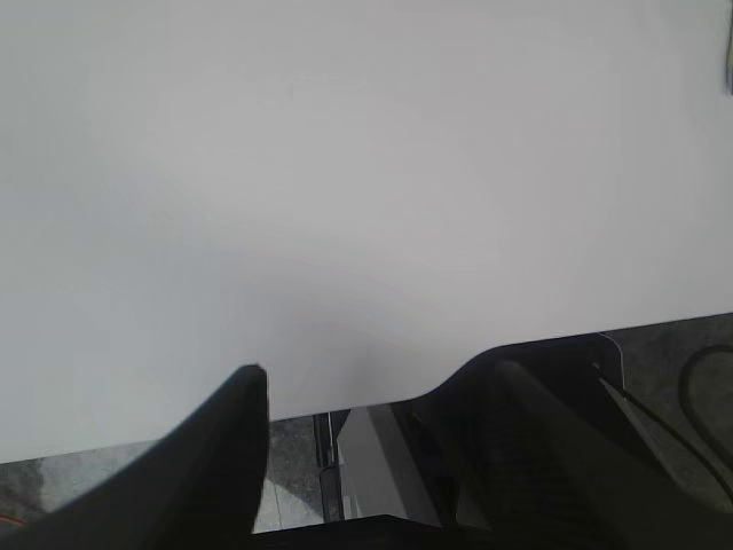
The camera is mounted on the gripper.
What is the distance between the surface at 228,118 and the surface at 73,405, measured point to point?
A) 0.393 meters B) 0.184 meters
B)
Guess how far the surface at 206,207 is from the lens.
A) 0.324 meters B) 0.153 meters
A)
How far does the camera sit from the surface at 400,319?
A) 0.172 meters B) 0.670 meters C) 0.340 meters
C)
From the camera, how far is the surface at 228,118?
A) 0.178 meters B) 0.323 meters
B)
